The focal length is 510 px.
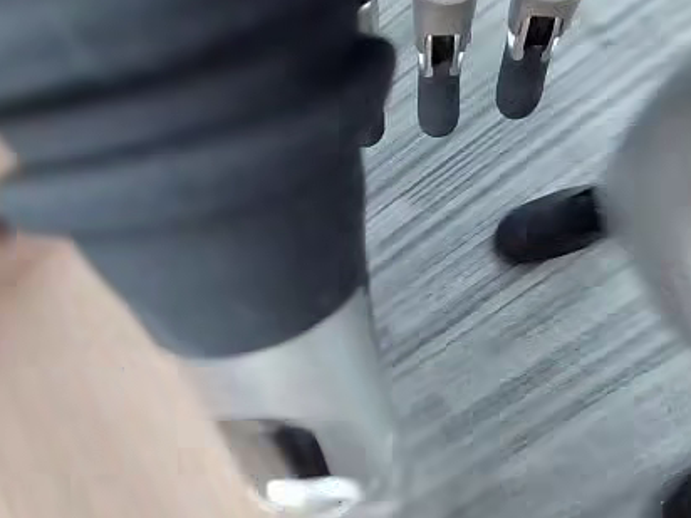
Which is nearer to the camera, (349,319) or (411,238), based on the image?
(349,319)

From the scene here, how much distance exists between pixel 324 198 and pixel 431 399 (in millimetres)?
567

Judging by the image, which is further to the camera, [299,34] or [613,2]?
[613,2]

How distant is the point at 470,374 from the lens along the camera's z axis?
57.7cm

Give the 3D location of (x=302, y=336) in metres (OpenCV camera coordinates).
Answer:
(-0.006, 0.010, 0.069)

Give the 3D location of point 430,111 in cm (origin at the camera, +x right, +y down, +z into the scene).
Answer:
(3.1, -5.4, 18.1)

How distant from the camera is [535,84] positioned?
0.581ft

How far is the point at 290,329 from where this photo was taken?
0.067 m

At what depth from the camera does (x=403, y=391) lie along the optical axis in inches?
23.70

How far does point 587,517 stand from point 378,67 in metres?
0.620

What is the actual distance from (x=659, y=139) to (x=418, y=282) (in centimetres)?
43.6

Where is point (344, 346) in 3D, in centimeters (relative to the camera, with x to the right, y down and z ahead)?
(0.0, 1.3, 7.6)

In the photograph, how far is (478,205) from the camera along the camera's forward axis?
57.8cm

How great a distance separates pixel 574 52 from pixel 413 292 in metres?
0.326

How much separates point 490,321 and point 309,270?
0.540 metres

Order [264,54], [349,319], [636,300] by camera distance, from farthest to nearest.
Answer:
[636,300] > [349,319] > [264,54]

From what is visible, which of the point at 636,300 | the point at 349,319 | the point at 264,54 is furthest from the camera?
the point at 636,300

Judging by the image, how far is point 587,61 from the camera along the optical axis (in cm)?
54.1

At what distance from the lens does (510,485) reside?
56.2 centimetres

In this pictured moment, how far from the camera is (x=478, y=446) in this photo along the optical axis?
1.881ft

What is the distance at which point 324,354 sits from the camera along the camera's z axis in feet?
0.244

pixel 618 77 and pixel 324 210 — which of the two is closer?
pixel 324 210

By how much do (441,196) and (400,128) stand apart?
0.100m
